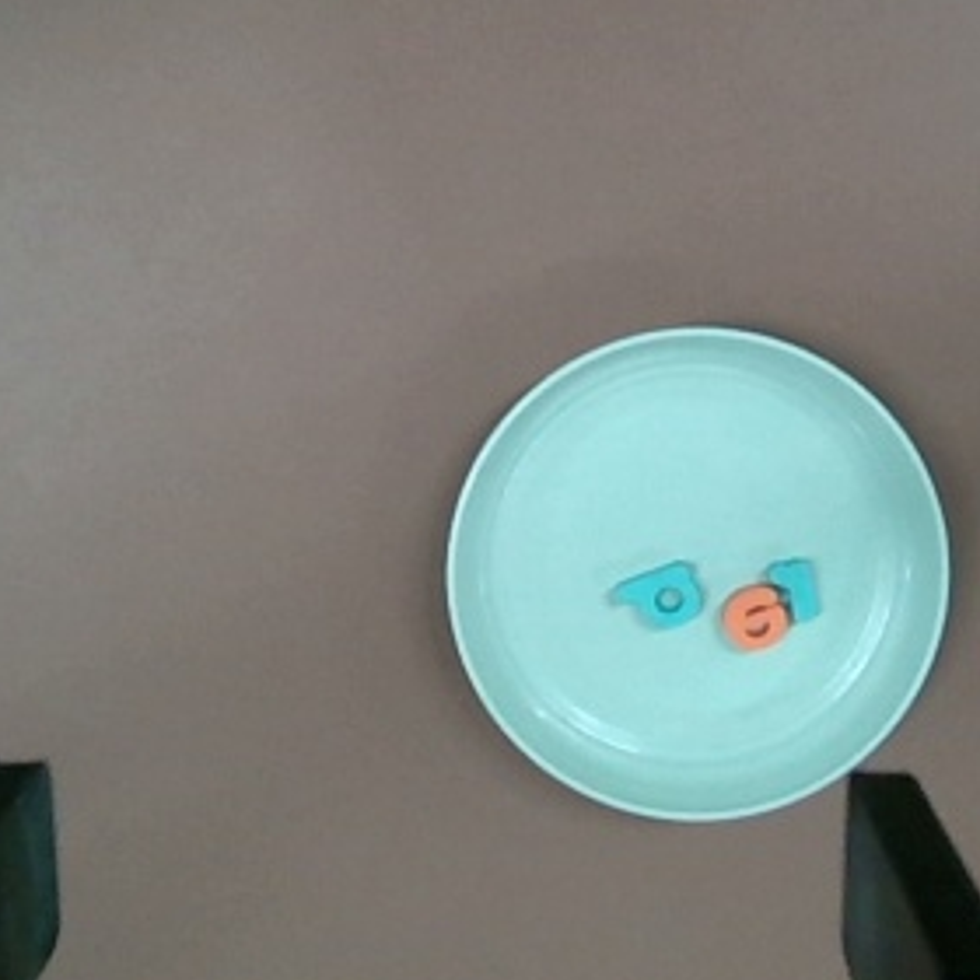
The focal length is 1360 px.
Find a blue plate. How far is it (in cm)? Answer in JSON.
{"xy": [701, 530], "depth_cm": 55.6}
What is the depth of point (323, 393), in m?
0.561
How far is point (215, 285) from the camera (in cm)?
56.0
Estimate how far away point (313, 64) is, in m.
0.554
